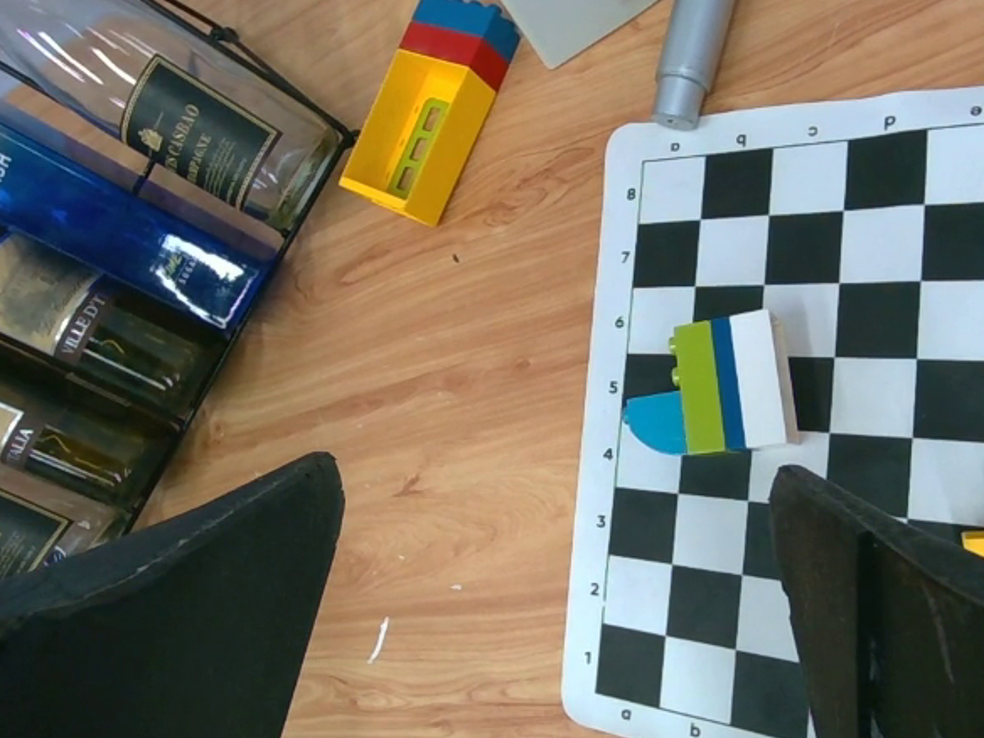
Which direction and how far sideways to align the fingertips with the black label at column 187, row 127? -> Roughly 0.234m left for the black label at column 187, row 127.
Would the yellow toy brick at column 427, row 118 remain out ahead of the end effector after it moves 0.2m forward? -> yep
Checking: how far is the black label at column 187, row 127 from my camera right now? -> Close to 0.436m.
With respect to the gripper, is the yellow toy brick at column 427, row 118 located on the left or on the right? -> Left, no doubt.
